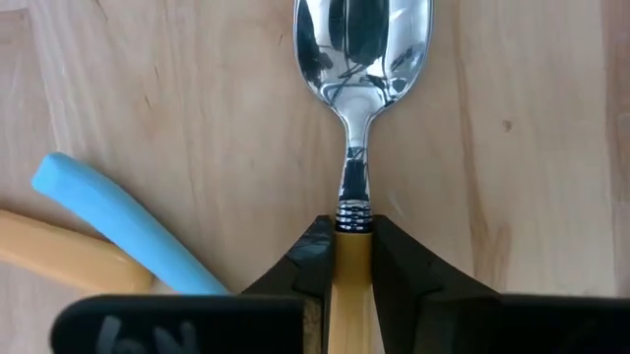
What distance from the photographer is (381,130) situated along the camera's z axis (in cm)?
9.5

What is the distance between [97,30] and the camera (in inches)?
3.77

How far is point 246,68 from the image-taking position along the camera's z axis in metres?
0.10

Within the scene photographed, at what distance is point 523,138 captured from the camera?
92 millimetres

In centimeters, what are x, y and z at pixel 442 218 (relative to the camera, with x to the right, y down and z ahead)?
(3.8, 1.2, 9.6)

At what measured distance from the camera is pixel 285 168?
0.10m

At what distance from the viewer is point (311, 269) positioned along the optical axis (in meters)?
0.07

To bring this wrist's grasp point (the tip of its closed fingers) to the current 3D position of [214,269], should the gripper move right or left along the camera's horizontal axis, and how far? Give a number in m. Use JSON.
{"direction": "left", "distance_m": 0.043}

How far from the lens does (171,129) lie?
0.321ft

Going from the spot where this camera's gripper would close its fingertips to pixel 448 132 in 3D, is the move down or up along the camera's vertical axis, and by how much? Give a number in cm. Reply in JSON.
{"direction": "up", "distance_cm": 3.3}

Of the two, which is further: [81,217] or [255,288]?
[81,217]

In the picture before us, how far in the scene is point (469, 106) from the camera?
0.303ft

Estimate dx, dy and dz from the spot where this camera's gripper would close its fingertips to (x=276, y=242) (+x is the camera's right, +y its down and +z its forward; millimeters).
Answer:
(-23, 1, -10)

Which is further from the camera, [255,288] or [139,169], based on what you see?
[139,169]

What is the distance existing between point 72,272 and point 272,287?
8.1 cm

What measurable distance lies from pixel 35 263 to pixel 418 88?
0.431 ft

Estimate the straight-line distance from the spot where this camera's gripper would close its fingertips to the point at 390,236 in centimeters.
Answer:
2.5

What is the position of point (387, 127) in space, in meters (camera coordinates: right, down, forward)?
(0.021, -0.016, 0.095)

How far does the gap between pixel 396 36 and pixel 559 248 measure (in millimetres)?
80

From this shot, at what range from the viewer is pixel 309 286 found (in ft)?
0.20

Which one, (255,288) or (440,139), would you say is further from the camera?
(440,139)

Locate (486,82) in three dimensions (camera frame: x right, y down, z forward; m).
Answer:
(0.049, -0.028, 0.091)

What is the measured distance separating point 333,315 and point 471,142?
65 mm

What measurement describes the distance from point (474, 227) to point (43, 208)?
13.7 centimetres
